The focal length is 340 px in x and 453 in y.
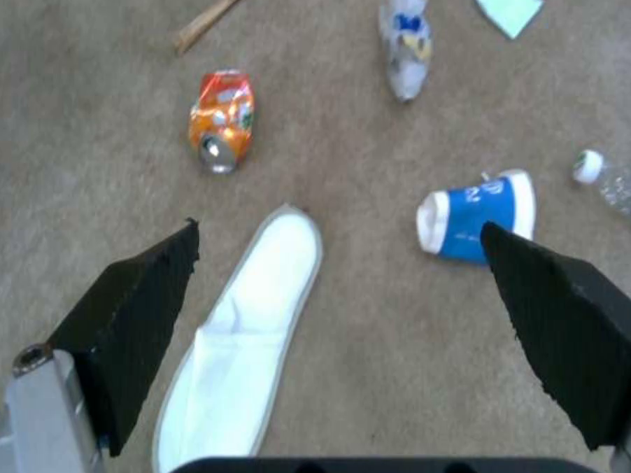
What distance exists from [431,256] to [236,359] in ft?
0.83

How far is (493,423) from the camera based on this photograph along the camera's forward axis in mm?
369

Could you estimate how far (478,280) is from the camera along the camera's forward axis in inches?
16.52

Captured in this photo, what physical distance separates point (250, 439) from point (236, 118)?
0.949ft

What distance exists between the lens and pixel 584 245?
43.4cm

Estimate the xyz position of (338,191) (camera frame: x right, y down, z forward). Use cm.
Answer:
(3.1, -4.6, 45.9)

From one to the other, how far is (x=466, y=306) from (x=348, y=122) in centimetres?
24.7

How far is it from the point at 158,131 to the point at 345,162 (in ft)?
0.90

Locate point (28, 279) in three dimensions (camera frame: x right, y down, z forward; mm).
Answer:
(-362, 41, 419)

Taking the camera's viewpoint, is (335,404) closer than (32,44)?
Yes

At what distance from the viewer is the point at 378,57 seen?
535mm

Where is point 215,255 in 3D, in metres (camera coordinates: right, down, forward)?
(-0.129, 0.019, 0.431)

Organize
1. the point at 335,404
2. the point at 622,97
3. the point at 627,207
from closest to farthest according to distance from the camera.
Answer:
the point at 335,404 < the point at 627,207 < the point at 622,97

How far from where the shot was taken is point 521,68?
0.53 metres

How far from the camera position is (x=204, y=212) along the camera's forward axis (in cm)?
45.0

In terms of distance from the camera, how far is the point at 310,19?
0.56 meters

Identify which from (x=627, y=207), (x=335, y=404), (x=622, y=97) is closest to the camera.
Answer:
(x=335, y=404)

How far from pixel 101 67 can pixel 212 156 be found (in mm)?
253

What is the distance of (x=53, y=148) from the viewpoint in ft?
1.58

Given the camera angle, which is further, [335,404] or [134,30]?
[134,30]

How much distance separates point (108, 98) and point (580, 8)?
0.78m

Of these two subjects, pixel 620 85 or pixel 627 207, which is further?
pixel 620 85

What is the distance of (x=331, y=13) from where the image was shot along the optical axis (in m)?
0.57
